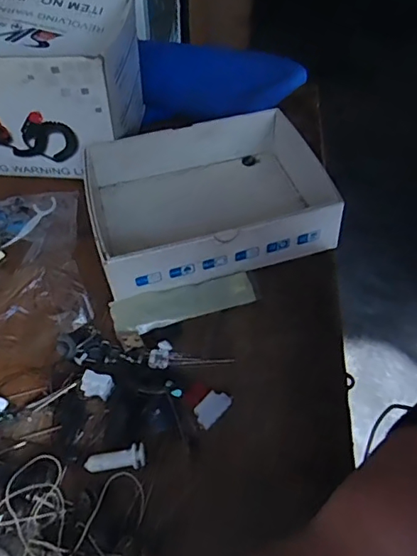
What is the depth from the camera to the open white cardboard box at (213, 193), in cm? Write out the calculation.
Opposite edges: (92, 232), (330, 177)
True size across the line of sight ≈ 22.6 cm
Size in the image = sqrt((330 - 92)^2 + (232 - 177)^2) = 244 px
Focal length ≈ 520 px
Distance = focal length * true size / size in the image = 520 * 22.6 / 244 = 48.2 cm
